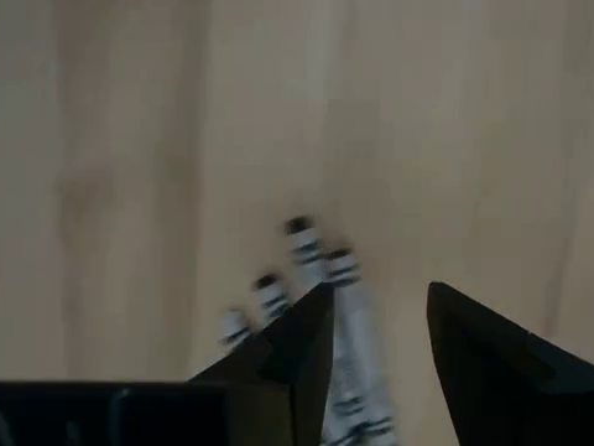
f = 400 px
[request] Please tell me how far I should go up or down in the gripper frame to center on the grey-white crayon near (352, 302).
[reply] Down 2.0 cm
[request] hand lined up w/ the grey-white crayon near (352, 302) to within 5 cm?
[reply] Yes
